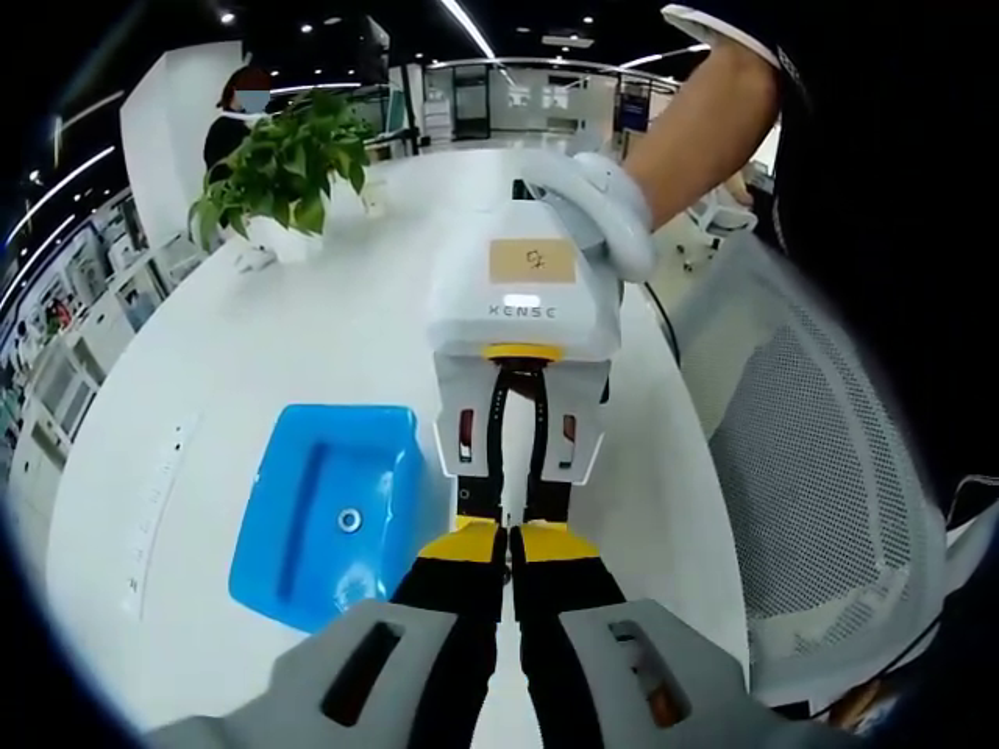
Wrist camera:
<question>If this photo were rotated 180 degrees, would the blue container at (331, 534) end up right of centre?</question>
<answer>yes</answer>
<question>Does hugging the left side of the frame give more or less clearance from the blue container at (331, 534) than hugging the right side?</question>
<answer>less</answer>
